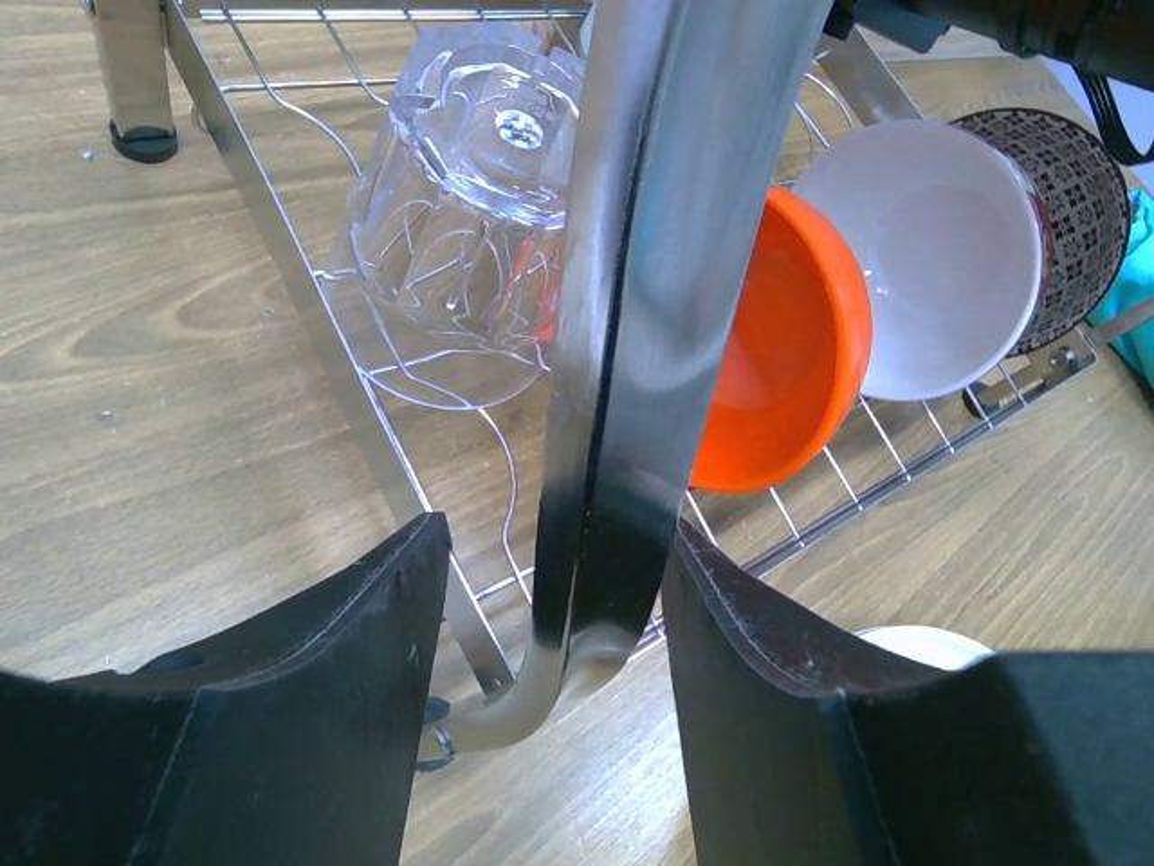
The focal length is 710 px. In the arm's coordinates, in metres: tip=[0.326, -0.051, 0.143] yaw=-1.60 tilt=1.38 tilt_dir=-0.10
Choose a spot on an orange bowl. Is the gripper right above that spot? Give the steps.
Orange bowl: pixel (796, 361)
Where the gripper would land: (435, 648)
Gap right in the picture ≈ 0.097 m
Gap up in the picture ≈ 0.084 m
Picture right, in the arm's axes = (cos(yaw), sin(yaw)) = (cos(-1.60), sin(-1.60)) = (-0.029, -1.000)
Picture up, in the arm's axes = (-sin(yaw), cos(yaw)) = (1.000, -0.029)
Move = gap right × picture right + gap up × picture up = 0.097 × (-0.029, -1.000) + 0.084 × (1.000, -0.029) = (0.081, -0.099) m
New position = tip + move = (0.326, -0.051) + (0.081, -0.099) = (0.407, -0.150) m
Distance to move = √(0.081² + (-0.099)²) = 0.128 m
Lined up (within 0.02 m)? 0.128 ≥ 0.02, so no
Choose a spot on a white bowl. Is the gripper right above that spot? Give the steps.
White bowl: pixel (934, 211)
Where the gripper would land: (435, 648)
Gap right in the picture ≈ 0.166 m
Gap up in the picture ≈ 0.164 m
Picture right, in the arm's axes = (cos(yaw), sin(yaw)) = (cos(-1.60), sin(-1.60)) = (-0.029, -1.000)
Picture up, in the arm's axes = (-sin(yaw), cos(yaw)) = (1.000, -0.029)
Move = gap right × picture right + gap up × picture up = 0.166 × (-0.029, -1.000) + 0.164 × (1.000, -0.029) = (0.159, -0.171) m
New position = tip + move = (0.326, -0.051) + (0.159, -0.171) = (0.485, -0.222) m
Distance to move = √(0.159² + (-0.171)²) = 0.233 m
Lined up (within 0.02 m)? 0.233 ≥ 0.02, so no
